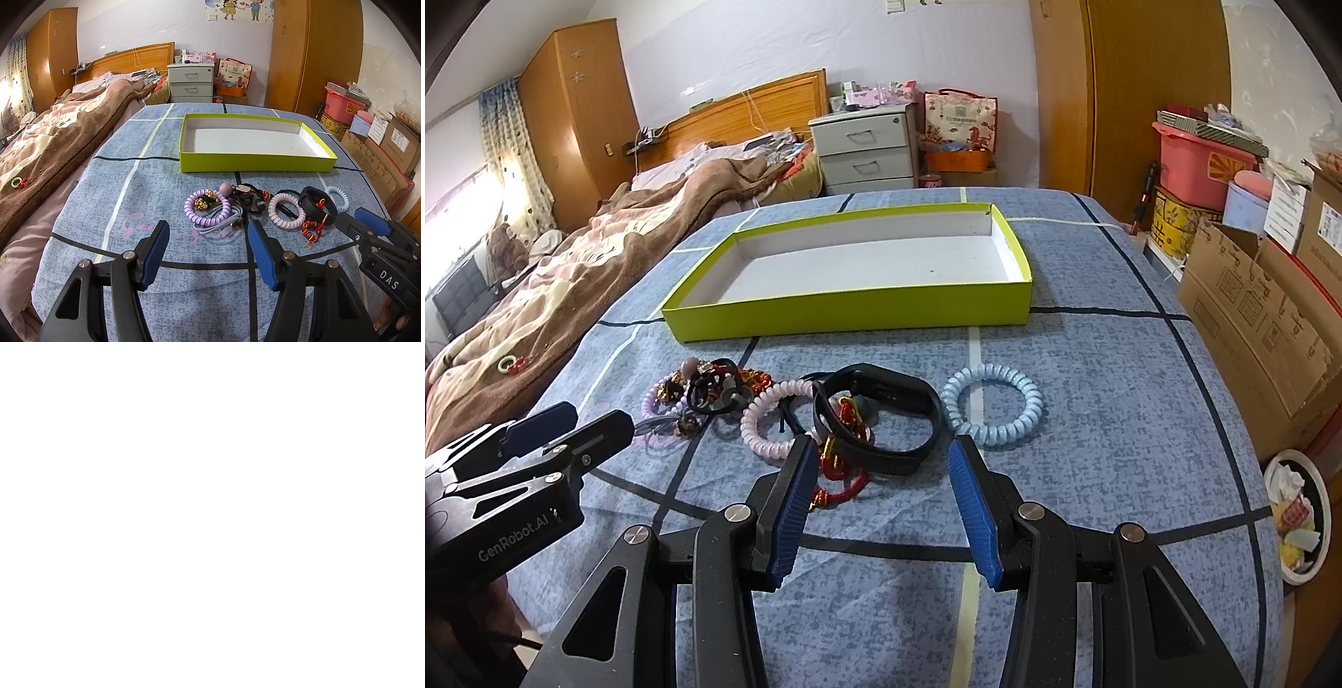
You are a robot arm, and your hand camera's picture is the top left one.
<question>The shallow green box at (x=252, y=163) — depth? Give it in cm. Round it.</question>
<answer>The shallow green box at (x=252, y=163) sits about 22 centimetres away.</answer>
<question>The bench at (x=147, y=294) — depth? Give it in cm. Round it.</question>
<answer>The bench at (x=147, y=294) sits about 11 centimetres away.</answer>
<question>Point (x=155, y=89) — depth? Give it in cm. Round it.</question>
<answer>Point (x=155, y=89) sits about 110 centimetres away.</answer>
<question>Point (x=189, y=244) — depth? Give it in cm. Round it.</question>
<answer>Point (x=189, y=244) sits about 15 centimetres away.</answer>
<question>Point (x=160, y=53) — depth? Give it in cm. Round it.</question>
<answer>Point (x=160, y=53) sits about 126 centimetres away.</answer>
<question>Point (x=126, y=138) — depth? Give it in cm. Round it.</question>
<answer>Point (x=126, y=138) sits about 30 centimetres away.</answer>
